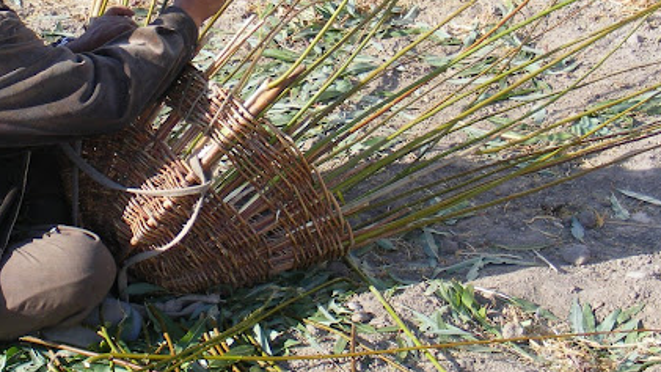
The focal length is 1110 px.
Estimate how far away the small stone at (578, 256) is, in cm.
247.9
